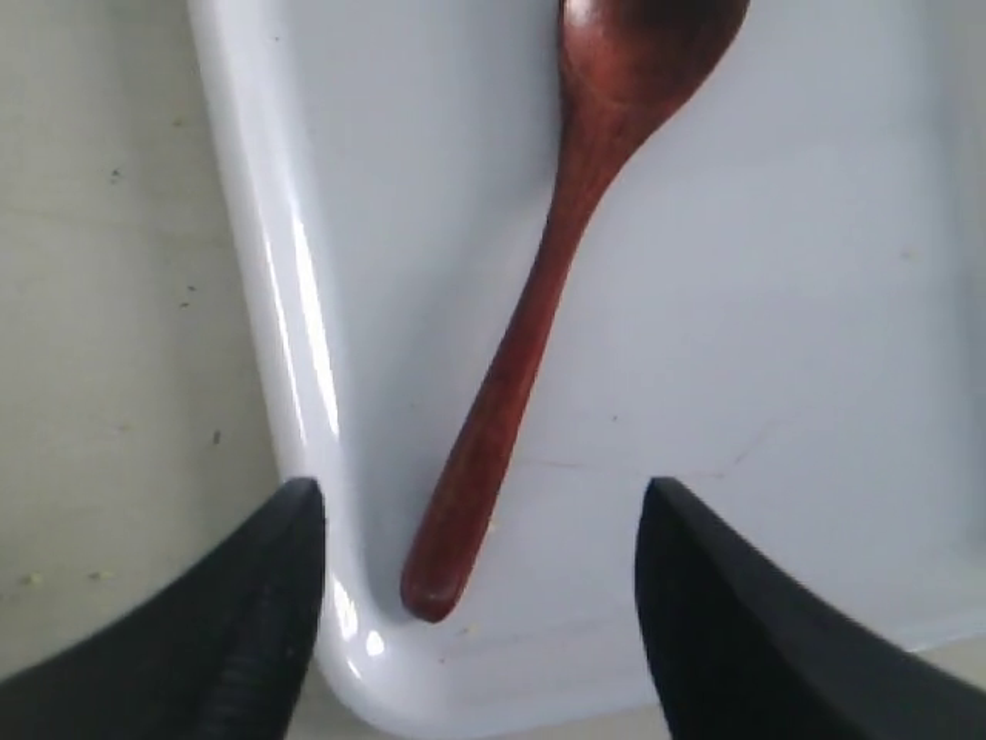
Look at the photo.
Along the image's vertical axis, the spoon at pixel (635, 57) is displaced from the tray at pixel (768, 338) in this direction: up.
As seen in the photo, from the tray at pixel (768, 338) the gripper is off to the left.
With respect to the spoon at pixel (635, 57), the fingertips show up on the left side of the frame.
